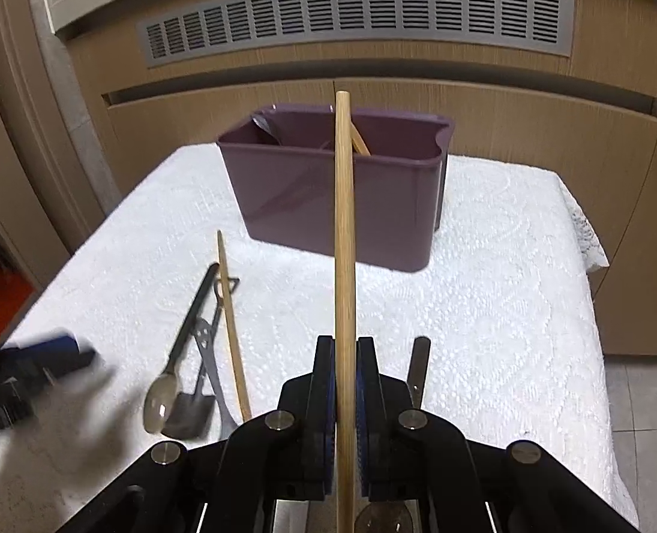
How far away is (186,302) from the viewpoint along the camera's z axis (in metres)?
0.309

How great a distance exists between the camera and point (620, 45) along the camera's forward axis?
265 mm

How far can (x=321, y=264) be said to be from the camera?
325 millimetres

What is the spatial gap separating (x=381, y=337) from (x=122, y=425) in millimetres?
206

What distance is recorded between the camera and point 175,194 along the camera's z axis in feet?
1.459

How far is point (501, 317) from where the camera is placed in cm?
25.8

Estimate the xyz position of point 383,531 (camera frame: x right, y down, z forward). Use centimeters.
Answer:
(2.9, 14.8, 16.5)

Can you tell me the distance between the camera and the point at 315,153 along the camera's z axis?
256mm

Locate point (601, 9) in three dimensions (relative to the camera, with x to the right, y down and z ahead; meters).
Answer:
(0.301, -0.284, 0.248)

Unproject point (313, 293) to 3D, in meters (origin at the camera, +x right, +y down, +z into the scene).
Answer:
(-0.012, 0.022, 0.302)

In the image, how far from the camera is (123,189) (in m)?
0.694

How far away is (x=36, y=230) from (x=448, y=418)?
781 millimetres

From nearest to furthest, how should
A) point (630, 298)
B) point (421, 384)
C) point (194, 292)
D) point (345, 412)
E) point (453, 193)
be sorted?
1. point (345, 412)
2. point (421, 384)
3. point (194, 292)
4. point (453, 193)
5. point (630, 298)

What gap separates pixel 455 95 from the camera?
0.392m

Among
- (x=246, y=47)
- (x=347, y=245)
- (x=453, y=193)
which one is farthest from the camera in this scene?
(x=246, y=47)

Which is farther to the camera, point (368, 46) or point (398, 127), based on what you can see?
point (368, 46)

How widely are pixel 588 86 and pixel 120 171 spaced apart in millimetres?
817

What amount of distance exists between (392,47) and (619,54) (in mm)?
281

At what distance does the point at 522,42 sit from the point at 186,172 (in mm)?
467

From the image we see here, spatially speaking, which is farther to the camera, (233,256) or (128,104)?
(128,104)

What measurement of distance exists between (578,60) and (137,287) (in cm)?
54.0

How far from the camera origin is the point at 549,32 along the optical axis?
0.295 metres

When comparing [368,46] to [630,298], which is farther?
[630,298]
